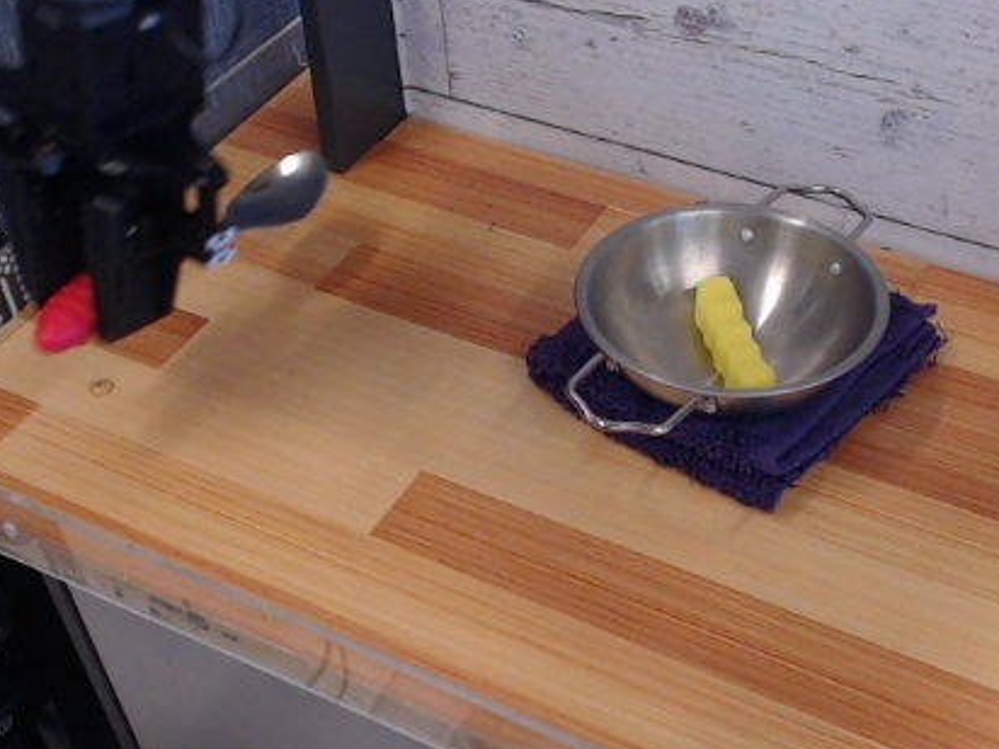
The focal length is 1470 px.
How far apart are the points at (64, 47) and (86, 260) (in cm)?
8.6
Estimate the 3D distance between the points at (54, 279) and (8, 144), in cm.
4.5
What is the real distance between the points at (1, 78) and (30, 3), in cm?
4.6
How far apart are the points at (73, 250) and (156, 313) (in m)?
0.034
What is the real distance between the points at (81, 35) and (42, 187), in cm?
6.2
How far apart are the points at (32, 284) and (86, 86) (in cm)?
7.8
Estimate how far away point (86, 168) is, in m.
0.440
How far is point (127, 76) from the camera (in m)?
0.416
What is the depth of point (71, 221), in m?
0.458
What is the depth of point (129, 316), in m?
0.443
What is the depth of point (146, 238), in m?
0.430
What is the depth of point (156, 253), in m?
0.436
